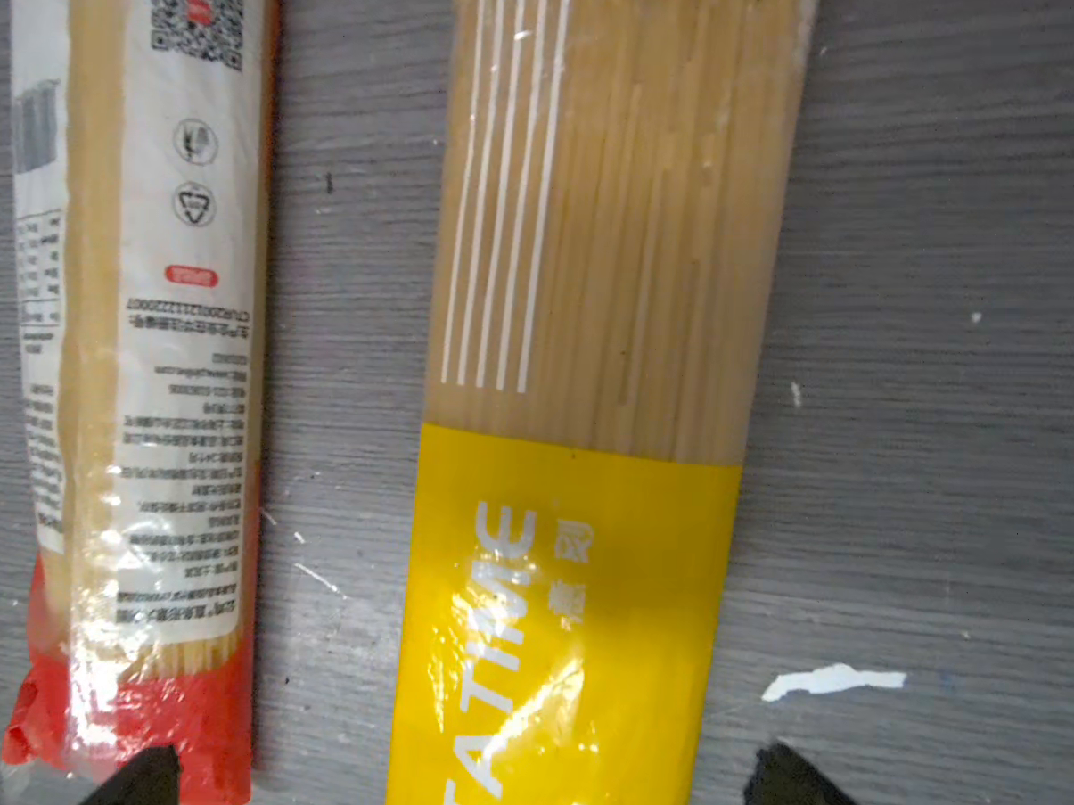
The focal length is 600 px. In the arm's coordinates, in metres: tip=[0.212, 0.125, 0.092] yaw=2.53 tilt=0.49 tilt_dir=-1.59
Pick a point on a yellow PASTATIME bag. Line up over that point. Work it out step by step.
Yellow PASTATIME bag: pixel (634, 6)
Where the gripper would land: (528, 635)
Offset right in the image ≈ 0.023 m
Offset up in the image ≈ 0.137 m
Image right, in the arm's axes = (cos(yaw), sin(yaw)) = (cos(2.53), sin(2.53)) = (-0.819, 0.574)
Image up, in the arm's axes = (-sin(yaw), cos(yaw)) = (-0.574, -0.819)
Move = offset right * image right + offset up * image up = 0.023 * (-0.819, 0.574) + 0.137 * (-0.574, -0.819) = (-0.097, -0.099) m
New position = tip + move = (0.212, 0.125) + (-0.097, -0.099) = (0.115, 0.026) m
Distance to move = sqrt((-0.097)^2 + (-0.099)^2) = 0.139 m
Already lined up (within 0.02 m)? 0.139 >= 0.02, so no
